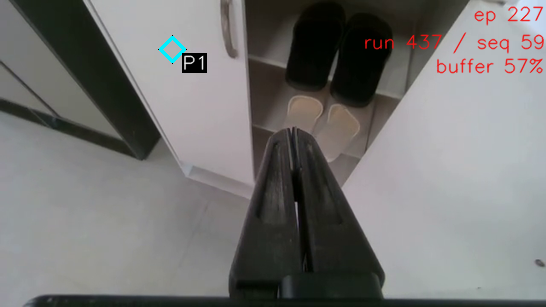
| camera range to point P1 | 531 millimetres |
